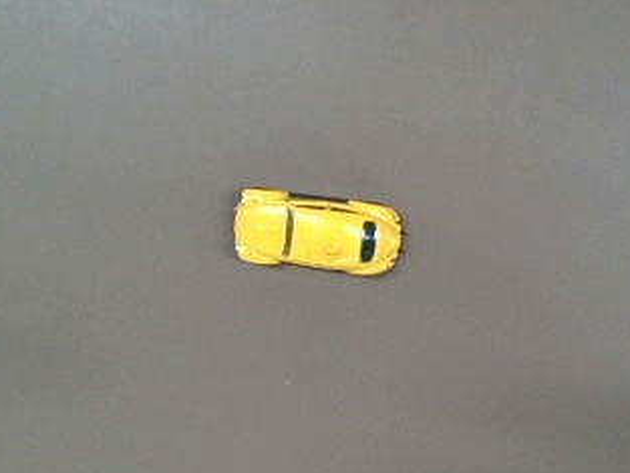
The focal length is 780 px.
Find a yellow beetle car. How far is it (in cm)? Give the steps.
Pixel: (278, 224)
Endpoints: (233, 223), (401, 241)
Apparent size = √((401 - 233)² + (241 - 223)²) = 169 px
Real size ≈ 10.7 cm
Distance from the camera = focal length × real size / apparent size = 780 × 10.7 / 169 = 49.4 cm
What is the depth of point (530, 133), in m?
0.496
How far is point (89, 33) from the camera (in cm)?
49.3
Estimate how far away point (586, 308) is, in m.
0.515
